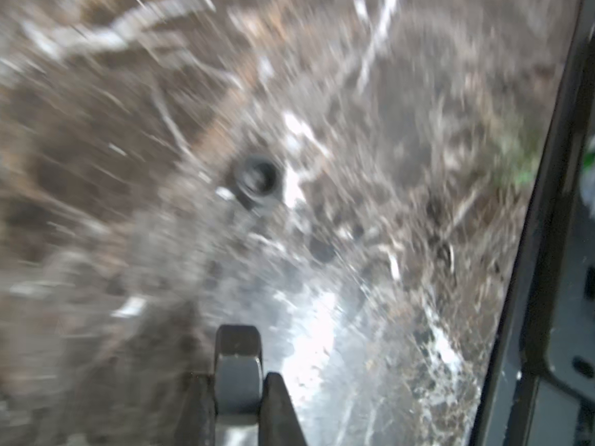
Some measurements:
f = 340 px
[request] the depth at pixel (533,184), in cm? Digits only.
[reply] 20.1
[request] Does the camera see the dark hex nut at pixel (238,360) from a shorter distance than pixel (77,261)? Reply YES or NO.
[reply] YES.
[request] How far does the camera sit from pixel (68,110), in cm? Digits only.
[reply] 13.1
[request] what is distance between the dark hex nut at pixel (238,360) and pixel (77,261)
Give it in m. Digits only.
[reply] 0.080
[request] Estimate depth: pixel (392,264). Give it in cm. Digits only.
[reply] 16.6
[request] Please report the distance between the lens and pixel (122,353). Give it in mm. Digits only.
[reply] 123
